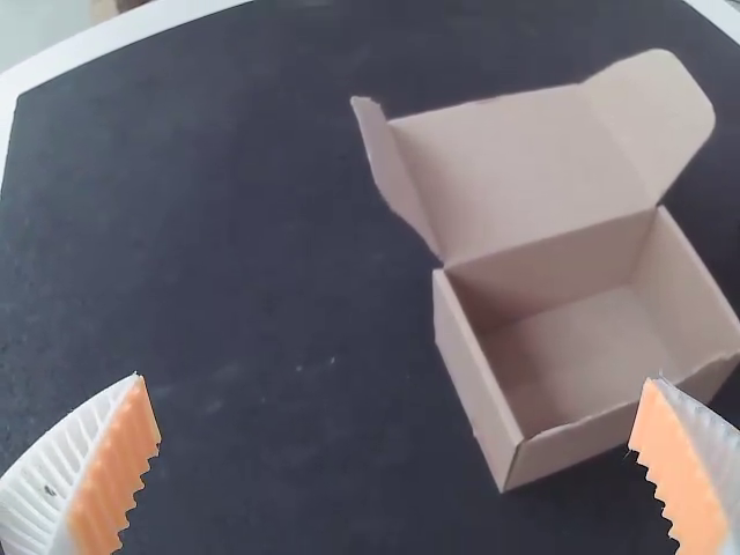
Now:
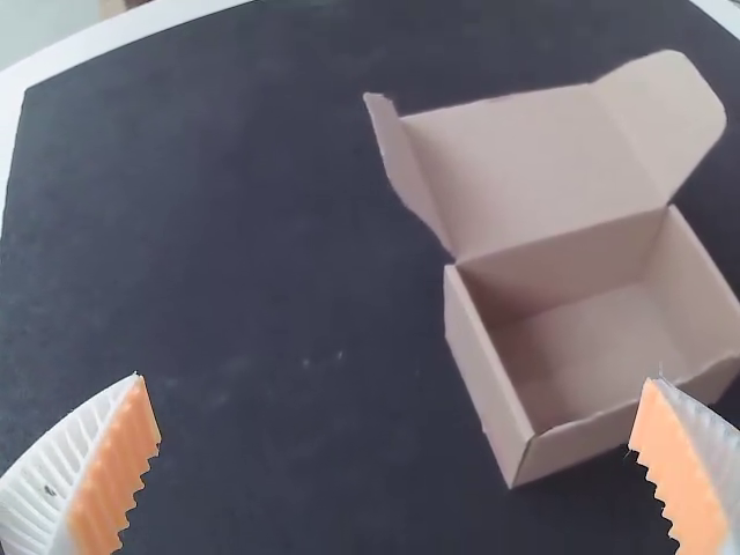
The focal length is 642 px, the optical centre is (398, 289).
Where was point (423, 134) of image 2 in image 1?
[411, 138]
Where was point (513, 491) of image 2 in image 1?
[506, 495]
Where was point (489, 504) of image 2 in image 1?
[480, 507]
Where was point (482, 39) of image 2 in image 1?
[473, 40]
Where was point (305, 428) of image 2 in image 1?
[297, 433]
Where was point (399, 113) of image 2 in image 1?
[387, 117]
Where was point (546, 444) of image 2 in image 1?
[535, 449]
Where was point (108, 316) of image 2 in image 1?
[101, 323]
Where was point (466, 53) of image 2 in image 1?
[456, 54]
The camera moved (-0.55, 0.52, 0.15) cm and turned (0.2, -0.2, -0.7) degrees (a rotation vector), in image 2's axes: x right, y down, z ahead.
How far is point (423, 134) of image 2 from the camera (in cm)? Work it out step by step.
Same point in image 1: (411, 138)
Lens distortion: small
Corrected for the turn = (411, 138) rotated by (-0.2, 0.2, 0.7) degrees = (415, 141)
Disparity in x = 415 − 423 = -8 px, too small to triangulate
Depth ≈ 44.0 cm
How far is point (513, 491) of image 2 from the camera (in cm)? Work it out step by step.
Same point in image 1: (506, 495)
Lens distortion: too large to triangulate
Depth ≈ 39.3 cm
